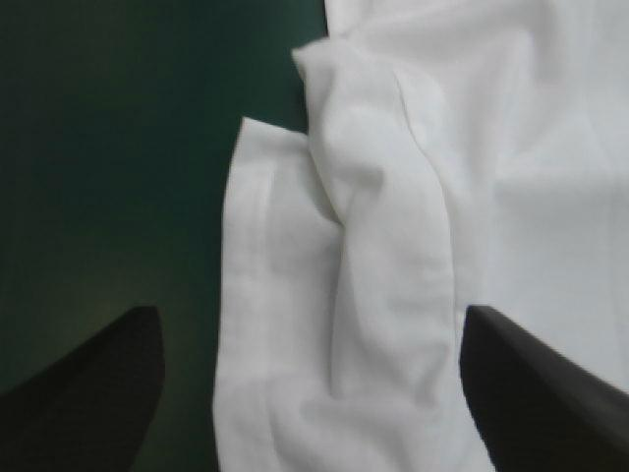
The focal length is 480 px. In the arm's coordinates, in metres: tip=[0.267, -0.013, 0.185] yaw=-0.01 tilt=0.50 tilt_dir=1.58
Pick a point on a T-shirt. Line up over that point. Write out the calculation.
T-shirt: pixel (384, 256)
Spot straight below the gripper: (317, 311)
Offset right in the image ≈ 0.029 m
Offset up in the image ≈ 0.023 m
Image right, in the arm's axes = (cos(yaw), sin(yaw)) = (cos(-0.01), sin(-0.01)) = (1.000, -0.010)
Image up, in the arm's axes = (-sin(yaw), cos(yaw)) = (0.010, 1.000)
Move = offset right · image right + offset up · image up = 0.029 · (1.000, -0.010) + 0.023 · (0.010, 1.000) = (0.029, 0.023) m
Goal = tip + move = (0.267, -0.013) + (0.029, 0.023) = (0.296, 0.010) m
Distance to move = √(0.029² + 0.023²) = 0.037 m
Already lined up (within 0.02 m)? 0.037 ≥ 0.02, so no
